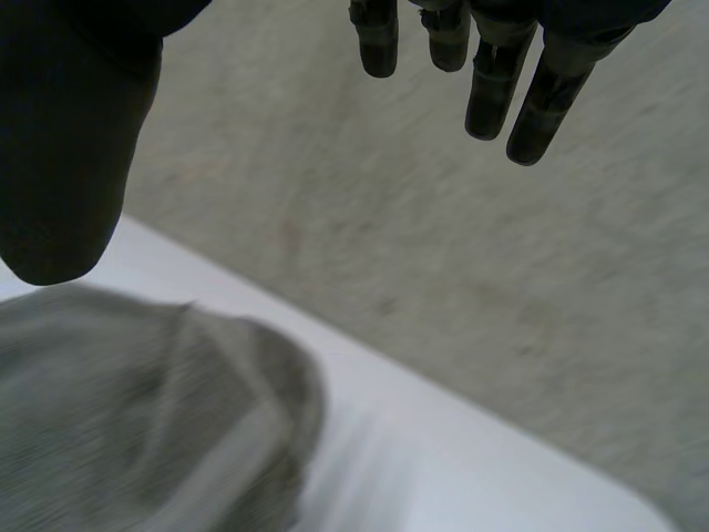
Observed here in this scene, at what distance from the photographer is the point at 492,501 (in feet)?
1.483

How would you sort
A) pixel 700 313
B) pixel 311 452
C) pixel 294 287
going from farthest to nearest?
pixel 294 287 → pixel 700 313 → pixel 311 452

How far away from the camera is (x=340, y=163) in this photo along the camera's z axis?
649mm

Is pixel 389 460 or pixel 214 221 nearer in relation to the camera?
pixel 389 460

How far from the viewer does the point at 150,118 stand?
0.741 metres

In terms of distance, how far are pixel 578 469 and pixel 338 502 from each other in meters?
0.381

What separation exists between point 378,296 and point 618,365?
1.095 feet

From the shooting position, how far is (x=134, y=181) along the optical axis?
30.17 inches

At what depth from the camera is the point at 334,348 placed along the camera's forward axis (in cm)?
62.5

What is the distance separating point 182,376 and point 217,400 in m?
0.030

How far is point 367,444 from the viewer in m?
0.460

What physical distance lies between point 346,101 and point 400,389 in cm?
41.5

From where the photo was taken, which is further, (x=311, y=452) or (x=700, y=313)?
(x=700, y=313)

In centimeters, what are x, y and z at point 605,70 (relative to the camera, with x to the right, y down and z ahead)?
(31.3, -23.6, 53.1)

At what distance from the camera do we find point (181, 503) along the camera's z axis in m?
0.246

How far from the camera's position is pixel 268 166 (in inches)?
26.96

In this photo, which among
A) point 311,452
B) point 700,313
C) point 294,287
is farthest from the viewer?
point 294,287

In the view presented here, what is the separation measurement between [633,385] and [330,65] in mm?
603

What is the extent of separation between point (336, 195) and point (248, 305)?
0.683ft

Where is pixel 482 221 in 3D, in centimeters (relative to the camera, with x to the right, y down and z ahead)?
(18.1, -5.7, 59.8)

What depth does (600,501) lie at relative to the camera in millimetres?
528

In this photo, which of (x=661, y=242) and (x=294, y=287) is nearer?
(x=661, y=242)

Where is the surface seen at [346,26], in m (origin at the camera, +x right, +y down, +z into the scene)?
(-0.006, -0.338, 0.620)
